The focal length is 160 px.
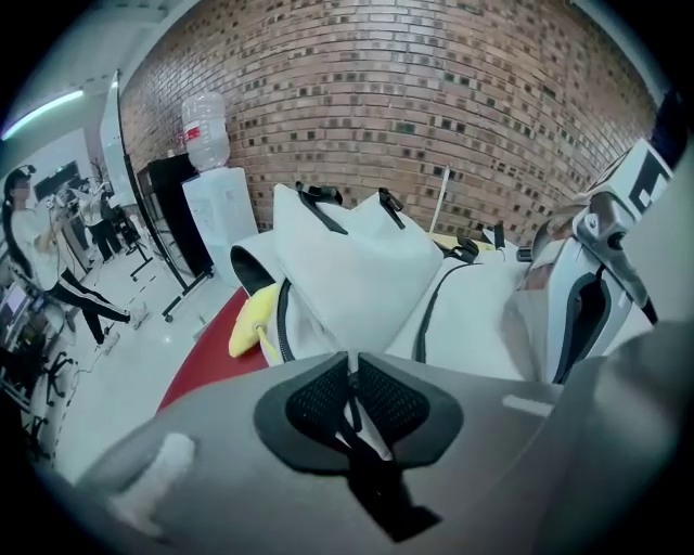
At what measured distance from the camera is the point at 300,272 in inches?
4.87

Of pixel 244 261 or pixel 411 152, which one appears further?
pixel 411 152

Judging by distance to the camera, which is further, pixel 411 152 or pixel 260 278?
pixel 411 152

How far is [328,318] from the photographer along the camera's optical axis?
12.0 cm

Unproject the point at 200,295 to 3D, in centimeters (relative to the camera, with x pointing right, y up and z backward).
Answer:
(-127.3, -19.2, -110.6)

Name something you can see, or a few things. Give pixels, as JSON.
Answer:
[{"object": "narrow black strip", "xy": [352, 422]}]

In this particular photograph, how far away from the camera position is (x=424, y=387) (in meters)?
0.061

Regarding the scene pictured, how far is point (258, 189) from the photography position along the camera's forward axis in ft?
3.239

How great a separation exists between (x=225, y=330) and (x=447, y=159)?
3.396 ft

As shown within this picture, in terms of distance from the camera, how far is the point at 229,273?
1063 millimetres

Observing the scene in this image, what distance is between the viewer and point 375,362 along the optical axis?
92mm

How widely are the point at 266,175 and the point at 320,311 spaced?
116.2 centimetres

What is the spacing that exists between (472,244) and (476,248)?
0.041 ft

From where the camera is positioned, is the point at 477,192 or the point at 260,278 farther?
the point at 477,192

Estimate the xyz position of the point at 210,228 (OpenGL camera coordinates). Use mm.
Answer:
(-835, 271, -797)

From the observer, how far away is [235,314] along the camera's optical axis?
18.9 cm

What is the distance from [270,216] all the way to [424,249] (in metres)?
1.205

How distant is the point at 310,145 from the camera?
757mm
